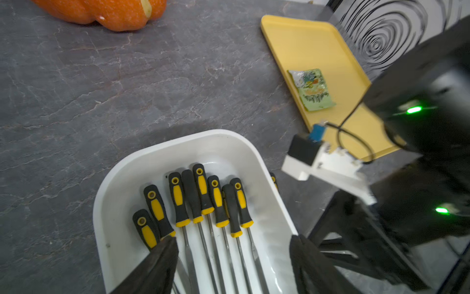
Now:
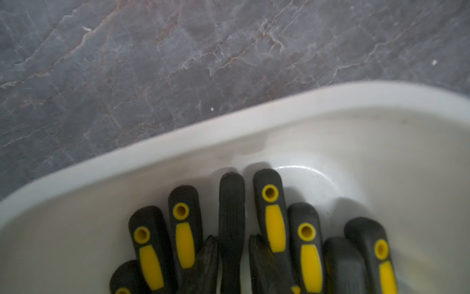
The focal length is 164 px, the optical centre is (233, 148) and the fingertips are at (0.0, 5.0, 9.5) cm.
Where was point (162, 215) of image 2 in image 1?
[158, 188]
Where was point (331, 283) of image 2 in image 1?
[225, 201]
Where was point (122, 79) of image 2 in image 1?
[120, 126]
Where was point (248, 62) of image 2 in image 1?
[186, 121]
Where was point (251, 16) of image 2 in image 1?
[186, 104]
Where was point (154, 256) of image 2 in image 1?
[158, 203]
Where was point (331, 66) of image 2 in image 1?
[219, 124]
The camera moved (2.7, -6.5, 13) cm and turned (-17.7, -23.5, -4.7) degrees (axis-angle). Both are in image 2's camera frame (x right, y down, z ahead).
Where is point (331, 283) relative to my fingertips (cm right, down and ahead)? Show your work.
In image 1: (225, 201)
Lens distortion: small
Corrected for the turn = (225, 201) rotated by (17.7, 23.5, 4.7) degrees = (292, 152)
Disparity in y = 152 - 283 = -131 px
Pixels from centre = 152 - 148 = 4 px
Depth = (focal length · move down - pixels from centre · move ahead) / disparity = (164 · (-6.5) - 4 · 13) / (-131) = (-1066 - 52) / (-131) = -1118 / (-131) = 8.5 cm
Right of the camera ≈ 5.1 cm
Down from the camera ≈ 6.6 cm
From the fingertips = (right, down, depth) - fingertips = (5.1, 6.6, 8.5) - (0.0, 5.0, 9.5) = (5.1, 1.6, -1.0) cm
If I closed now, would that point be between the fingertips? no
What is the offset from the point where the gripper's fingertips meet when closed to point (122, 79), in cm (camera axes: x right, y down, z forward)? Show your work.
In image 1: (120, 126)
Lens distortion: small
Corrected for the turn = (120, 126) rotated by (17.7, 23.5, 4.7) degrees = (199, 72)
Disparity in x = 199 - 122 = 77 px
Pixels from centre = 199 - 233 = -34 px
Depth = (focal length · move right - pixels from centre · move ahead) / disparity = (164 · 2.7 - (-34) · 13) / 77 = (442.8 - (-442)) / 77 = 884.8 / 77 = 11.5 cm
Right of the camera ≈ -7.8 cm
Down from the camera ≈ -4.6 cm
From the fingertips = (right, down, depth) - fingertips = (-7.8, -4.6, 11.5) - (0.0, 5.0, 9.5) = (-7.8, -9.6, 2.0) cm
If I closed now, would that point be between the fingertips? no
